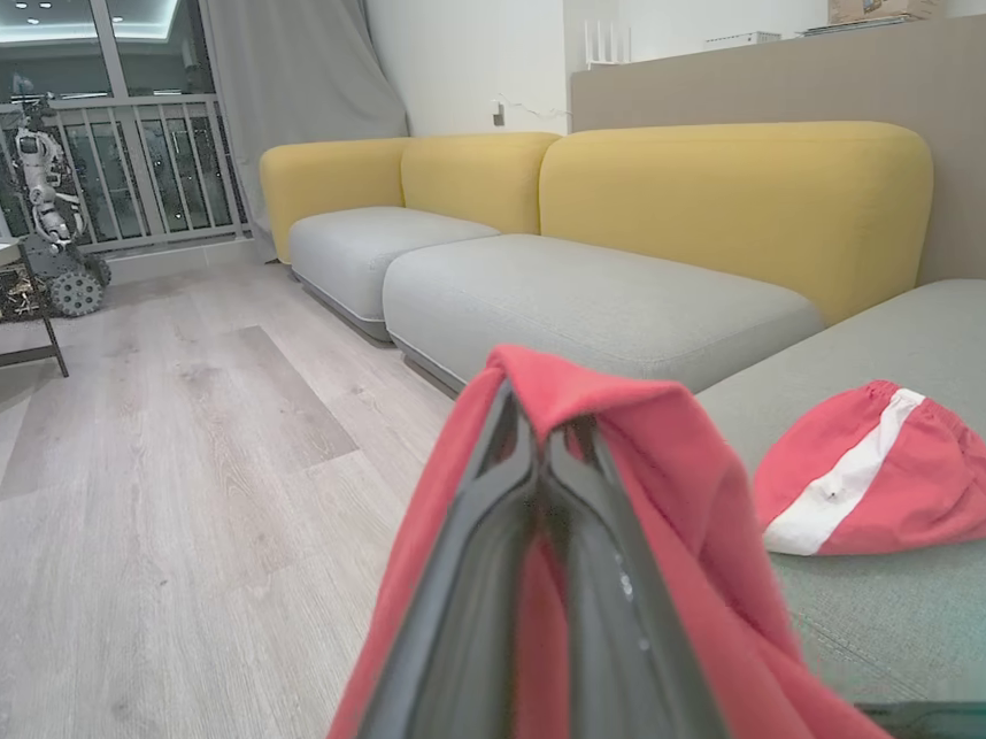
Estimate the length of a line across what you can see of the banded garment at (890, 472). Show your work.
Actual size ≈ 15.0 cm
Endpoints: (876, 381), (902, 551)
Size in pixels = √((902 - 876)² + (551 - 381)²) = 172 px
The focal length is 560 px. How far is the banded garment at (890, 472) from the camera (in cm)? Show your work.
Depth = focal length · actual size / size in pixels = 560 · 15.0 / 172 = 48.8 cm
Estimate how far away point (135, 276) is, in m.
3.018
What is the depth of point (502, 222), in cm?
217.2
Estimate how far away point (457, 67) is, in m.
2.832
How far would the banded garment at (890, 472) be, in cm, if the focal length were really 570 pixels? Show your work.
Depth = focal length · actual size / size in pixels = 570 · 15.0 / 172 = 49.7 cm
